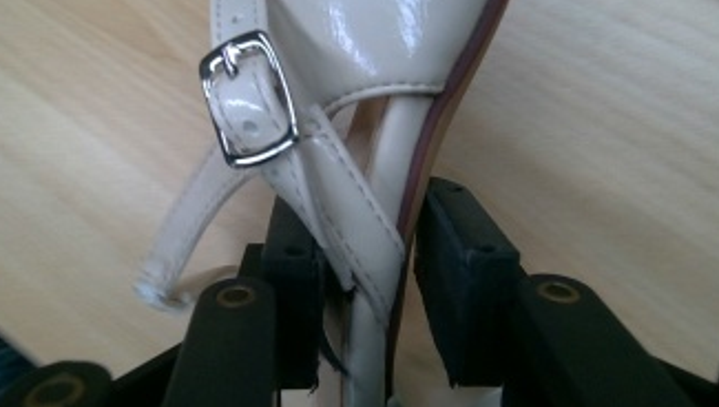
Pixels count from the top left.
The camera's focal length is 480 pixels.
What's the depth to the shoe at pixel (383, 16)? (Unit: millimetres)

The shoe at pixel (383, 16) has a depth from the camera of 68 mm.

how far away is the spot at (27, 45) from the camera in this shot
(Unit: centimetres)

Looking through the camera, the spot at (27, 45) is about 16.4 cm away.

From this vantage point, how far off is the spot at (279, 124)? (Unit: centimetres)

Along the camera's viewing axis, the spot at (279, 124) is 6.7 cm out.

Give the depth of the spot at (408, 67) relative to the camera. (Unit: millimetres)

The spot at (408, 67) appears at a camera distance of 69 mm.

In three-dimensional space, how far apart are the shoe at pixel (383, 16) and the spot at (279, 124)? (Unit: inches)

distance from the shoe at pixel (383, 16) to the spot at (279, 124) is roughly 0.8 in

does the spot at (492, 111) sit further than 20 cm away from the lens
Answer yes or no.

no

